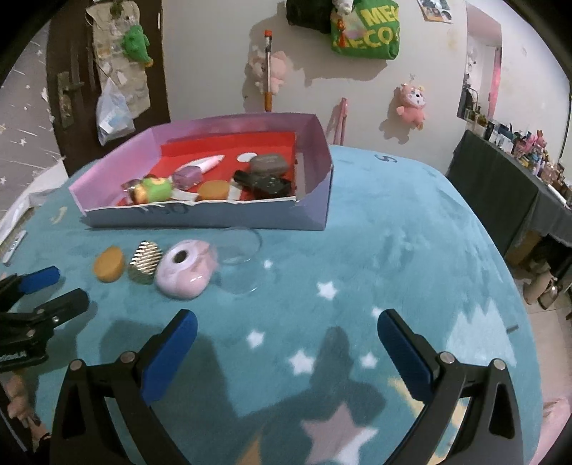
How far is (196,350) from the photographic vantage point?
12.6 cm

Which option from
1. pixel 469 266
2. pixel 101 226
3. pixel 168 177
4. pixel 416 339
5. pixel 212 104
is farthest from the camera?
pixel 212 104

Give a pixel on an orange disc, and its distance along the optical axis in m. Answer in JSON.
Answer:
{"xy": [108, 265], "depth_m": 0.154}

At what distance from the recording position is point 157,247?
167mm

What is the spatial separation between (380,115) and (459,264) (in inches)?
44.41

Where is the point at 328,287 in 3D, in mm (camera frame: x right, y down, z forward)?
(32, 30, 163)

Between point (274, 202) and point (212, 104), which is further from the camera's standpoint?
point (212, 104)

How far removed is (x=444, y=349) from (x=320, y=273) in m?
0.119

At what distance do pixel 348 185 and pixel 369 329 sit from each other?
0.197m

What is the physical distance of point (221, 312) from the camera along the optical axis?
0.485ft

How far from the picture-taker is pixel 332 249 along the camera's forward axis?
0.191 m

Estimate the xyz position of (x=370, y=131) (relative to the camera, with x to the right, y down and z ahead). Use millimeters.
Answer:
(469, -654, 1041)

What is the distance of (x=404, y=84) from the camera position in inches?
30.36

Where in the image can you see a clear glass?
[241,258]

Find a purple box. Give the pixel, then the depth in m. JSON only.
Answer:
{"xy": [315, 211], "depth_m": 0.188}

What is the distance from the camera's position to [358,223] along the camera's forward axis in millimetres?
218

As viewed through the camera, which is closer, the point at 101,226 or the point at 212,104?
the point at 101,226

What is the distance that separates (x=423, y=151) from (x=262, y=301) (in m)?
1.370

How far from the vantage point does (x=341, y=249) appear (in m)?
0.191

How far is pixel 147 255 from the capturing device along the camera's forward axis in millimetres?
157

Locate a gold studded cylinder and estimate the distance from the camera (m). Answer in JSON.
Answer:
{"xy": [145, 262], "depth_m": 0.153}
